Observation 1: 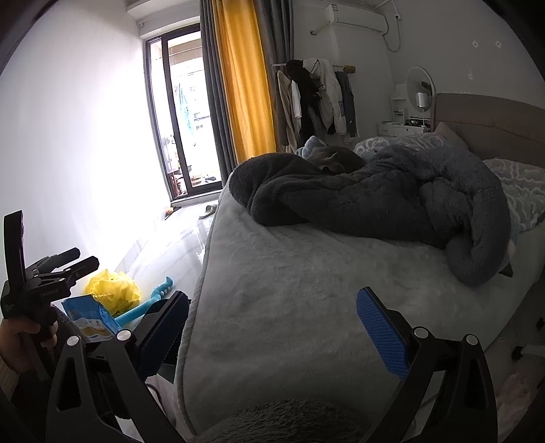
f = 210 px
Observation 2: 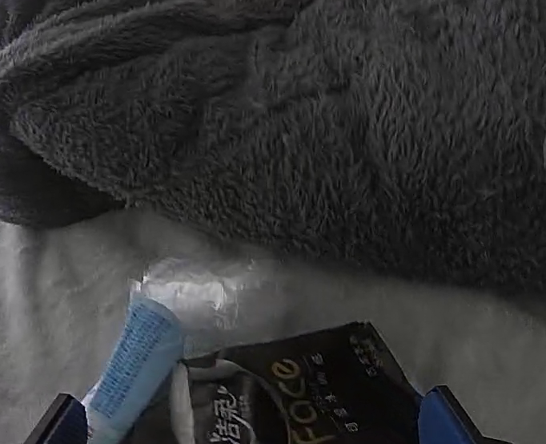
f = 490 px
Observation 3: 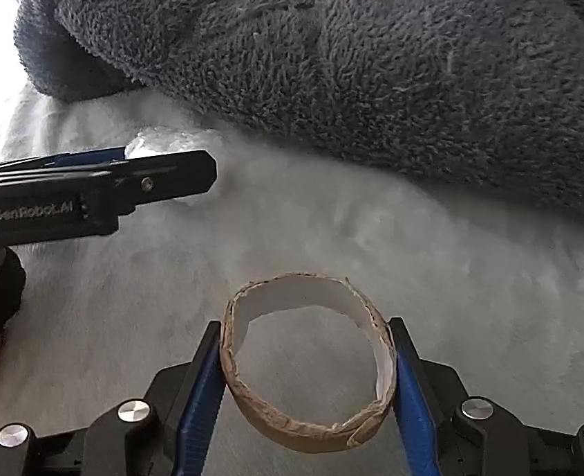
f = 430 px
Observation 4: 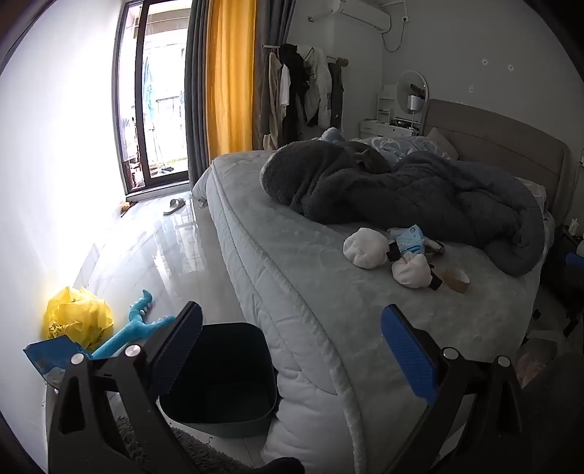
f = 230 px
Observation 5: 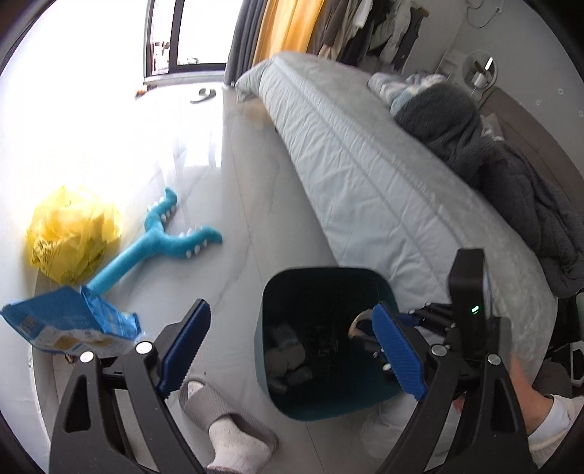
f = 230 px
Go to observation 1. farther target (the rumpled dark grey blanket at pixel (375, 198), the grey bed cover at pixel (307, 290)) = rumpled dark grey blanket
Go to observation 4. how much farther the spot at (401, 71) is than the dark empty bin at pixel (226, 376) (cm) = 131.9
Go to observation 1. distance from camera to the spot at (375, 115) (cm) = 206.6
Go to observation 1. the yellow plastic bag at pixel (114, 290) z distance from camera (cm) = 82.7
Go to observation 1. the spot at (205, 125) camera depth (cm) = 214.9
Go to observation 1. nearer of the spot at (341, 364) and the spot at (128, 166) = spot at (341, 364)
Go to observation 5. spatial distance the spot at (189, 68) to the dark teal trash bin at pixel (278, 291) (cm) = 211.1
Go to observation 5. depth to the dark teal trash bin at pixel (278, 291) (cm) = 34.2
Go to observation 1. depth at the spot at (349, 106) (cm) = 174.7
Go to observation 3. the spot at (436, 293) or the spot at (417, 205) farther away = spot at (417, 205)
